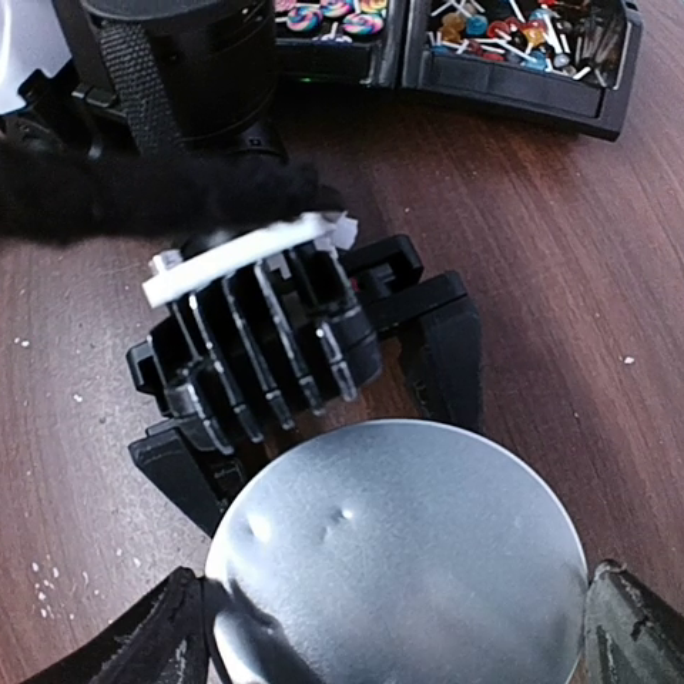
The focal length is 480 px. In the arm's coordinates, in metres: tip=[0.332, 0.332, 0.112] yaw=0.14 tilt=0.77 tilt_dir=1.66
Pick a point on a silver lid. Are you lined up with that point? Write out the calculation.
Silver lid: at (401, 552)
Spot straight below the gripper: (395, 597)
Offset right in the image ≈ 0.000 m
Offset up in the image ≈ 0.010 m
Image right, in the arm's axes = (cos(yaw), sin(yaw)) = (cos(0.14), sin(0.14)) = (0.990, 0.140)
Image up, in the arm's axes = (-sin(yaw), cos(yaw)) = (-0.140, 0.990)
Move = offset right · image right + offset up · image up = 0.000 · (0.990, 0.140) + 0.010 · (-0.140, 0.990) = (-0.001, 0.010) m
New position = tip + move = (0.332, 0.332) + (-0.001, 0.010) = (0.331, 0.342) m
Distance to move = √((-0.001)² + 0.010²) = 0.010 m
Lined up (within 0.02 m)? 0.010 < 0.02, so yes
